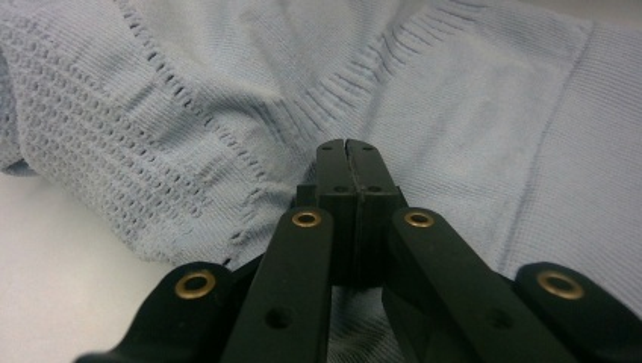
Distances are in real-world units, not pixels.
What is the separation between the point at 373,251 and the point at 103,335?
9.1 centimetres

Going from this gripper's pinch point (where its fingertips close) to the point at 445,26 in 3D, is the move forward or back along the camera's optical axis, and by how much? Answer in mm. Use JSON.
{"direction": "forward", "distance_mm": 40}

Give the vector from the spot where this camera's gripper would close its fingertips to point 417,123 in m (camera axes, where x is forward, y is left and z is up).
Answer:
(0.018, -0.028, 0.025)

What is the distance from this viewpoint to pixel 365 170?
0.091m

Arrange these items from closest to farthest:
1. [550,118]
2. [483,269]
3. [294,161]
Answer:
[483,269], [294,161], [550,118]

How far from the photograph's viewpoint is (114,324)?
4.14 inches

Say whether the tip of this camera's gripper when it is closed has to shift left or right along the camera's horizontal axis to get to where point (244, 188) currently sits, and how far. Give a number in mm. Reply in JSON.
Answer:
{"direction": "left", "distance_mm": 33}

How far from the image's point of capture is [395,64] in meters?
0.144

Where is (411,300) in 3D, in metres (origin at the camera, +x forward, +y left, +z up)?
(0.065, -0.018, -0.024)

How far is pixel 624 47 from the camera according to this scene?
138 mm

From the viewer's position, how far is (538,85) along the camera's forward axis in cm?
14.0

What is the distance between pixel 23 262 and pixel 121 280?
40 millimetres

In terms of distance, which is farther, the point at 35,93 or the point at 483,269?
the point at 35,93

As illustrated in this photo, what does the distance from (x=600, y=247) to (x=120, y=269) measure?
15.7 cm

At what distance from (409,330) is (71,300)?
11.2 centimetres

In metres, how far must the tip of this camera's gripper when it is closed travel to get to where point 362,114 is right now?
0.037

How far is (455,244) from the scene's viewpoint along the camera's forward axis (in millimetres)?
67

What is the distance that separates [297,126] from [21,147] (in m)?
0.087

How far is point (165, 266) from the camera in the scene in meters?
0.107

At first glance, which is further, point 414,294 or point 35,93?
point 35,93

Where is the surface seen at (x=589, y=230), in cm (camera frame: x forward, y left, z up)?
(10.2, -8.4, -1.5)

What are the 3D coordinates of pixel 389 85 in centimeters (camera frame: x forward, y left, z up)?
(14.1, -3.0, 4.2)

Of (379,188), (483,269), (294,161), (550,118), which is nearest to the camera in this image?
(483,269)

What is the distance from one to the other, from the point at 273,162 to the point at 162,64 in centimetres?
4.3

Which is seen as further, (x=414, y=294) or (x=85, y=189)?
(x=85, y=189)

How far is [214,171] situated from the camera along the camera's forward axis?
0.096 meters

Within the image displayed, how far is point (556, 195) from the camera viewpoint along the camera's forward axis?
109 mm
